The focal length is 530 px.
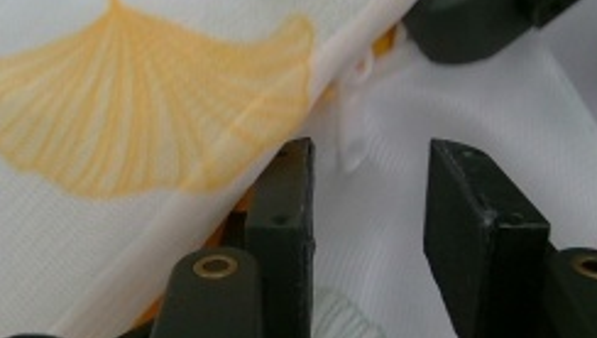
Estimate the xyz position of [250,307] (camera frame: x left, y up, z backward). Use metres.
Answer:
(0.006, -0.016, -0.062)

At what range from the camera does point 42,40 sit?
0.126m

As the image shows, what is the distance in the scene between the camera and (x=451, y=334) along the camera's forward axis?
12.4 centimetres

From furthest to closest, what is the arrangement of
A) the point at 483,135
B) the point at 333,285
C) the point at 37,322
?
the point at 483,135 > the point at 333,285 > the point at 37,322

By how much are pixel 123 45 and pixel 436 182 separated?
81 millimetres

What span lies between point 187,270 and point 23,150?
5.6 cm

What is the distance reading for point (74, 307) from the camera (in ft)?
0.306

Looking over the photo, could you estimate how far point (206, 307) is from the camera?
0.206 feet

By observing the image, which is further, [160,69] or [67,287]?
[160,69]

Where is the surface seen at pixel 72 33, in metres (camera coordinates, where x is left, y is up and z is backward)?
(0.054, 0.032, -0.128)

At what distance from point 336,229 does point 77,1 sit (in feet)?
0.275

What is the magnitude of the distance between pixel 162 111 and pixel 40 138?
0.086 ft

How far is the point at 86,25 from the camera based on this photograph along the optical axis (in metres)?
0.130

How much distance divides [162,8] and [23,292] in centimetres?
7.4

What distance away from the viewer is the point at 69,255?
0.317 ft

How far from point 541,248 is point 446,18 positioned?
4.6cm

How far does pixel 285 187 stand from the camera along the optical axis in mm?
87

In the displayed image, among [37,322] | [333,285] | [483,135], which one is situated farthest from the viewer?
[483,135]

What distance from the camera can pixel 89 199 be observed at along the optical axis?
0.335 feet

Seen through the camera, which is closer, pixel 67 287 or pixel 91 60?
pixel 67 287

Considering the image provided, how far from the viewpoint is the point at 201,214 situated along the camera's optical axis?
3.90 inches

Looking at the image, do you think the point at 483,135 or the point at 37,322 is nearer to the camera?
the point at 37,322

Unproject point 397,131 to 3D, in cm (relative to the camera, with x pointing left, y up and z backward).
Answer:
(-2.7, 1.0, -14.2)
